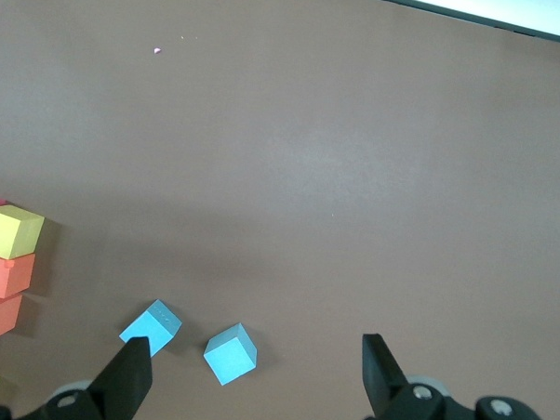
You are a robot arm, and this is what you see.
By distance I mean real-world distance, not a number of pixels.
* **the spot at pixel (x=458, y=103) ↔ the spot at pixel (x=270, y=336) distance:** 51 centimetres.
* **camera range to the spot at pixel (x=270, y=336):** 62 centimetres.
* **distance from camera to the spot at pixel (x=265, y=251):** 61 centimetres.
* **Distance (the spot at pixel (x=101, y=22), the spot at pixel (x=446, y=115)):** 59 centimetres.
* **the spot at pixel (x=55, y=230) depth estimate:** 60 centimetres.
